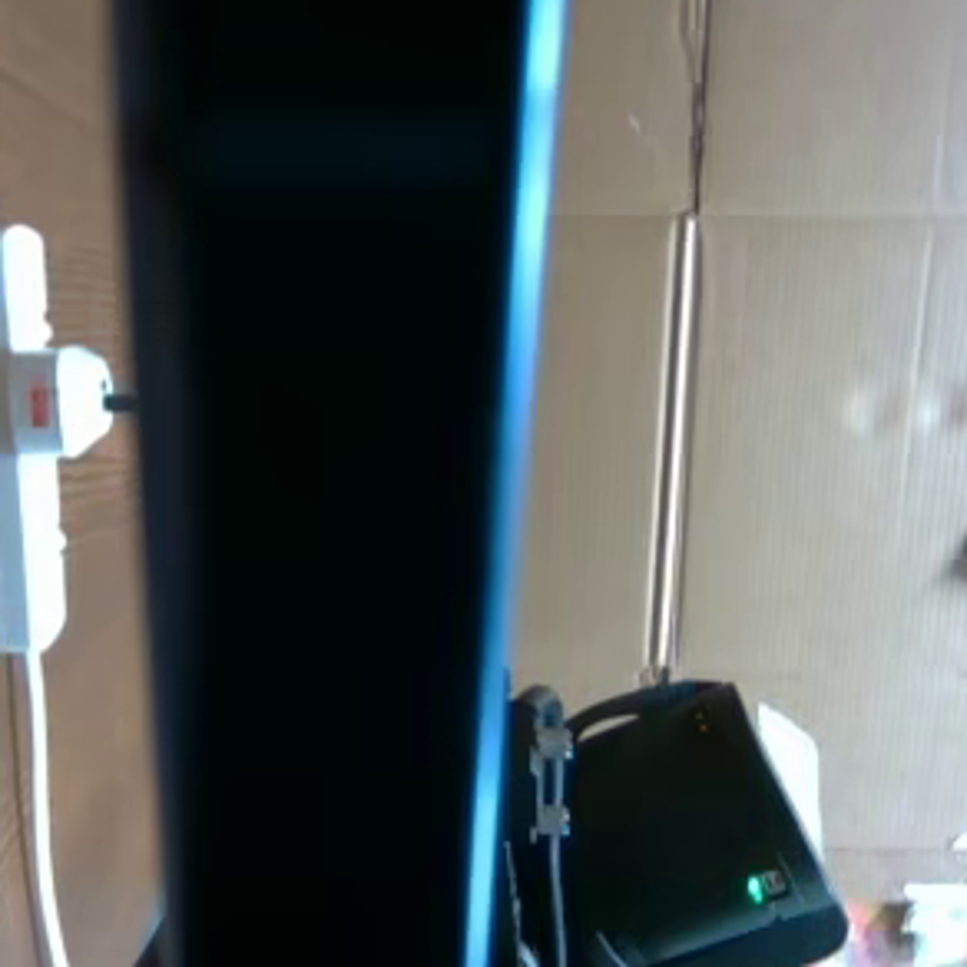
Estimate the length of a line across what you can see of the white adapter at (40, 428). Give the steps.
True size: about 20.5 cm
Edge pixels: (25, 225), (57, 635)
Size in pixels = sqrt((57 - 25)^2 + (635 - 225)^2) = 411 px
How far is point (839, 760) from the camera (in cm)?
94.9
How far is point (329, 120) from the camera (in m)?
0.046
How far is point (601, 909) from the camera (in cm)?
25.3
